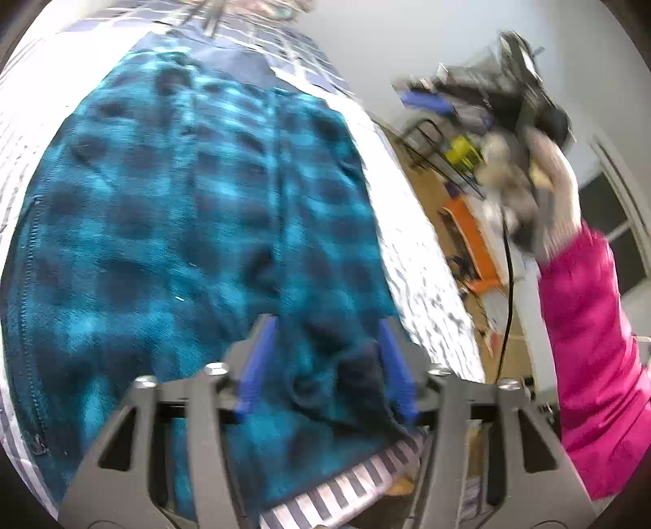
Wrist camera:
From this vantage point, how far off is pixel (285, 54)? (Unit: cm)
approx. 58.4 cm
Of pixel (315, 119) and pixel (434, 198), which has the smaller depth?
pixel (315, 119)
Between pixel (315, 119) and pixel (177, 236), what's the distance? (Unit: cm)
approx. 25.1 cm
